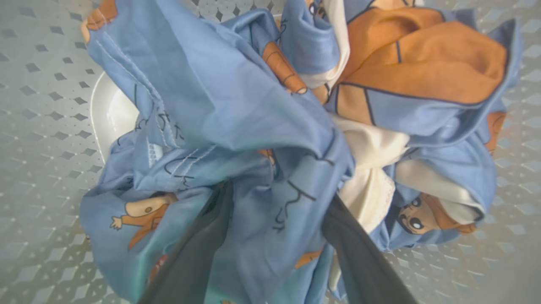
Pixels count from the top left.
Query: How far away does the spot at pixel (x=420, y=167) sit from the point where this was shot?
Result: 12.2 cm
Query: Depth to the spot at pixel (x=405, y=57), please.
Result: 10.5 cm
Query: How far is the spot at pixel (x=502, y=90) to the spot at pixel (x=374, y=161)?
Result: 6.9 cm
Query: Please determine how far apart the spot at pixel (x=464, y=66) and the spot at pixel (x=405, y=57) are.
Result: 2.8 cm
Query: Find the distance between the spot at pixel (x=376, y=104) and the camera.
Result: 10.9 cm
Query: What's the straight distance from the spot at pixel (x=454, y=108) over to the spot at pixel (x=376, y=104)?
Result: 3.6 cm
